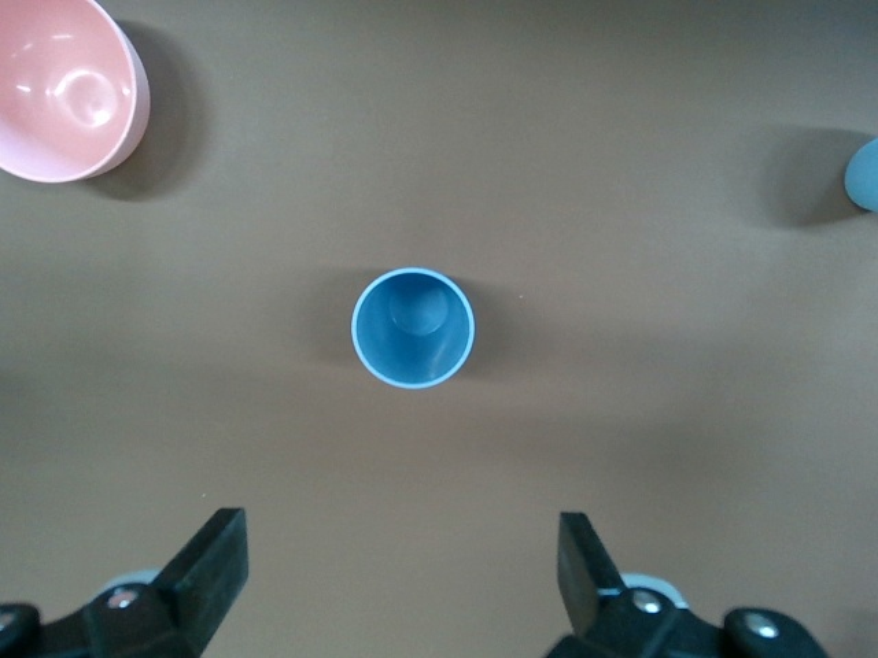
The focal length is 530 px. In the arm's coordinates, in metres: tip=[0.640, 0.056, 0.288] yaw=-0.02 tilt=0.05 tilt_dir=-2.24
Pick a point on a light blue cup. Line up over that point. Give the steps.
Light blue cup: at (413, 325)
Going straight down, the gripper lands at: (432, 374)
Gap right in the image: about -0.019 m
Gap up in the image: about 0.021 m
Image right, in the arm's axes = (cos(yaw), sin(yaw)) = (cos(-0.02), sin(-0.02)) = (1.000, -0.020)
Image up, in the arm's axes = (-sin(yaw), cos(yaw)) = (0.020, 1.000)
Move = gap right * image right + gap up * image up = -0.019 * (1.000, -0.020) + 0.021 * (0.020, 1.000) = (-0.019, 0.021) m
Target = tip + move = (0.640, 0.056) + (-0.019, 0.021) = (0.621, 0.077) m
Length of the move = sqrt((-0.019)^2 + 0.021^2) = 0.028 m
Already lined up (within 0.02 m)? 0.028 >= 0.02, so no
